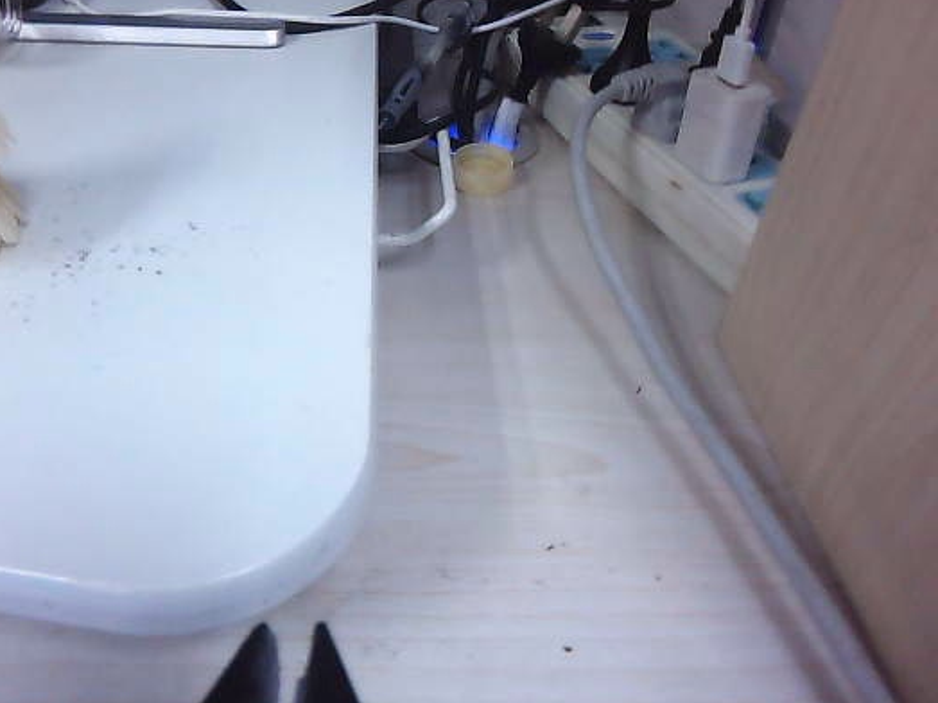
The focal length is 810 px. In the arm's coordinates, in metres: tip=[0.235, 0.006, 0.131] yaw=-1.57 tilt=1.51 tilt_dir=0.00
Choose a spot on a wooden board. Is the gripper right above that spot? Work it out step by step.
Wooden board: at (849, 339)
Where the gripper would land: below the image
Offset right in the image ~ 0.141 m
Offset up in the image ~ 0.135 m
Image right, in the arm's axes = (cos(yaw), sin(yaw)) = (cos(-1.57), sin(-1.57)) = (0.001, -1.000)
Image up, in the arm's axes = (-sin(yaw), cos(yaw)) = (1.000, 0.001)
Move = offset right * image right + offset up * image up = 0.141 * (0.001, -1.000) + 0.135 * (1.000, 0.001) = (0.135, -0.141) m
New position = tip + move = (0.235, 0.006) + (0.135, -0.141) = (0.370, -0.135) m
Distance to move = sqrt(0.135**2 + (-0.141)**2) = 0.195 m
Lined up (within 0.02 m)? 0.195 >= 0.02, so no
